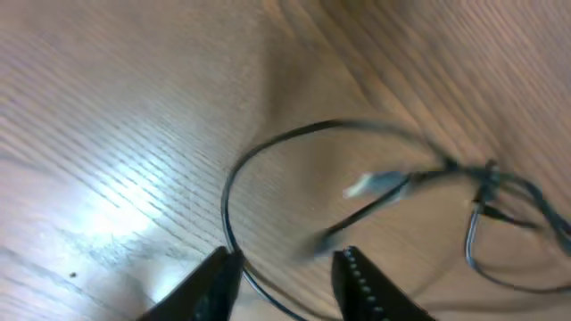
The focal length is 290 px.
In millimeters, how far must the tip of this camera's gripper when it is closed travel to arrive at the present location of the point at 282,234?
157

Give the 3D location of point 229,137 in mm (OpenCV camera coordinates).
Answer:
(-45, -18, 223)

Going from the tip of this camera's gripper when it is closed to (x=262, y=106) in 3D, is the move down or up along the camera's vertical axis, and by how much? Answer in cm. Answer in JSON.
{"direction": "up", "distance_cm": 7.5}

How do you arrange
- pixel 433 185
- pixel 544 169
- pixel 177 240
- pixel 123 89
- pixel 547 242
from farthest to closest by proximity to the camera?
pixel 547 242, pixel 544 169, pixel 433 185, pixel 177 240, pixel 123 89

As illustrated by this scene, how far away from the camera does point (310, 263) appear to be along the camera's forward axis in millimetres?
261

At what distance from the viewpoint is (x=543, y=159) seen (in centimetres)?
29.0

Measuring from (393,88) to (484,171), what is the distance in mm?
130

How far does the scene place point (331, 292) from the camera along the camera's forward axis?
0.27 meters

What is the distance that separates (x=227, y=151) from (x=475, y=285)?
0.30 metres

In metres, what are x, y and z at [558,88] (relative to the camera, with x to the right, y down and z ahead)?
(0.260, -0.069, 0.276)

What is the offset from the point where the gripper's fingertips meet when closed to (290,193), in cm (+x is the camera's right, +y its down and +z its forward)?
(0.3, -0.7, 14.8)

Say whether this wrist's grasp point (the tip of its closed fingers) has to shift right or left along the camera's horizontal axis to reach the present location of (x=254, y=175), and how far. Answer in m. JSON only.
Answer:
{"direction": "left", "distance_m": 0.026}

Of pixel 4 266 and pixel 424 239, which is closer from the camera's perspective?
pixel 4 266

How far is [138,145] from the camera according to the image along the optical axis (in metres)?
0.21

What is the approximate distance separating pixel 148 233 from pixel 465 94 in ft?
0.96

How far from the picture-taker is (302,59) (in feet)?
0.73

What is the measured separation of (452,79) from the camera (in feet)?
0.82

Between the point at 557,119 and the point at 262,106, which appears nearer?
the point at 262,106

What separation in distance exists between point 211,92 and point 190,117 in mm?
24

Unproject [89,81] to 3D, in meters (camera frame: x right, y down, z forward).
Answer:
(-0.136, -0.054, 0.196)

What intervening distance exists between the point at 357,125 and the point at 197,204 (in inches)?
5.71

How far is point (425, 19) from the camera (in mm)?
235

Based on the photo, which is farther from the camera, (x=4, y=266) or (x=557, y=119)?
(x=557, y=119)

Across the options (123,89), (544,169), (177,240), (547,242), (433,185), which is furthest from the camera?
(547,242)

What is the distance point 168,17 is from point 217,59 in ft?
0.14

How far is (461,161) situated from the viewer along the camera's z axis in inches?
10.64

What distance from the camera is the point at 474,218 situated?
28.7 centimetres
